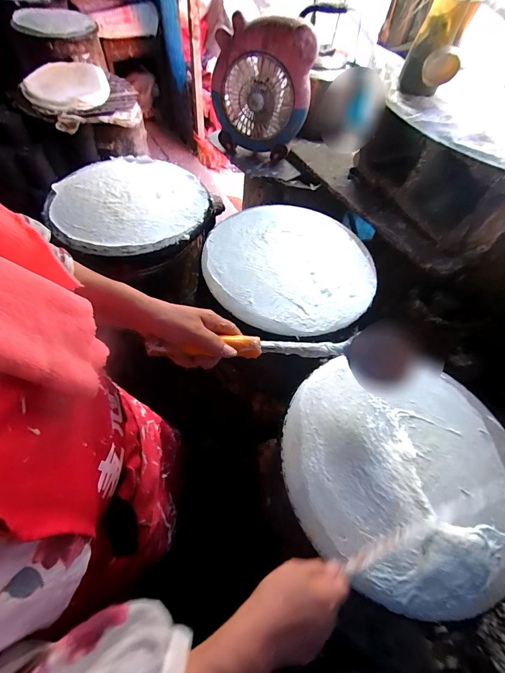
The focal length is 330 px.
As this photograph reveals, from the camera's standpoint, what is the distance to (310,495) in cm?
46.9

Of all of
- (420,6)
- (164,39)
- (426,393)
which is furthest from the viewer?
(164,39)

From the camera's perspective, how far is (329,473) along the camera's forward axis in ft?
1.587

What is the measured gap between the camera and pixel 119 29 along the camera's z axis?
199.3 centimetres

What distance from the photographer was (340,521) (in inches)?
17.70

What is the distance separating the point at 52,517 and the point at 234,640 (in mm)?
204

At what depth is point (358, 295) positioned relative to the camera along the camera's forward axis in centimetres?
67.8

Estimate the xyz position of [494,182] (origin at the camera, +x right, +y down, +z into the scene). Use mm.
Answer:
(483, -309, 645)

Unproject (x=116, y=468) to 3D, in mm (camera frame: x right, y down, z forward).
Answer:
(-143, 138, 345)

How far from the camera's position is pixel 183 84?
212.3 cm

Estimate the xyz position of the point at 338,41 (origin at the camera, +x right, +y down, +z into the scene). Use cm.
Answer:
(29.7, -101.7, 110.9)

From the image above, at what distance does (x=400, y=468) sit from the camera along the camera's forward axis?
1.587 feet

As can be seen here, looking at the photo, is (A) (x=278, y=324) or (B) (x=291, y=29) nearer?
(A) (x=278, y=324)

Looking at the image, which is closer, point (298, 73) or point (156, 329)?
point (156, 329)

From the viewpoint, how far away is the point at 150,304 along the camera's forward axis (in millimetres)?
384

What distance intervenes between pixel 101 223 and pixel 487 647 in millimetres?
1102

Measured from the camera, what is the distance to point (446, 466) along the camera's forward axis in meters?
0.495

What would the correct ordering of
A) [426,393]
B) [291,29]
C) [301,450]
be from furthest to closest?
[291,29], [426,393], [301,450]

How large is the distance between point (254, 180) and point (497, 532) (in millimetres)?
951

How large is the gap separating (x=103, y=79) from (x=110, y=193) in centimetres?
113.9

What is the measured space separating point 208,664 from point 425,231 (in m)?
0.878

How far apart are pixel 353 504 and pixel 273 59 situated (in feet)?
3.079

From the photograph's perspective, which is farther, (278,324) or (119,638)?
(278,324)
